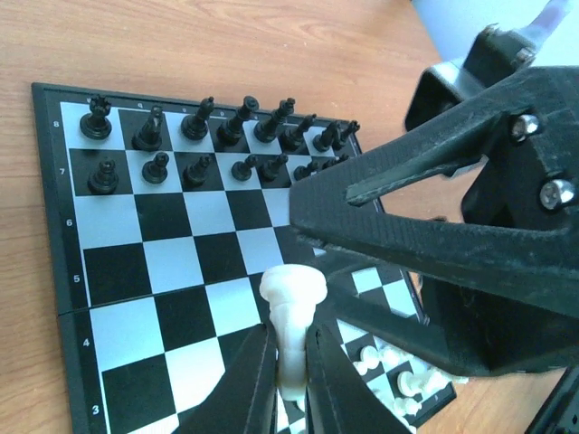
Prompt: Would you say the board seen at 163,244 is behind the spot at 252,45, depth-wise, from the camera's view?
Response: no

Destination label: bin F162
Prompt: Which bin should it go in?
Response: It should go in bin F162.

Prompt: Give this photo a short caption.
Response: Gripper holding a white chess piece

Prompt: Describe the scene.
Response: A chessboard with black and white pieces sits on a wooden surface. A black robotic gripper reaches over it from the right, and a white piece is held up close to the camera between dark fingertips. Rows of black pieces stand along the far side of the board.

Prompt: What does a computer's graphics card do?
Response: Renders images for the display

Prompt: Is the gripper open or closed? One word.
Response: Closed

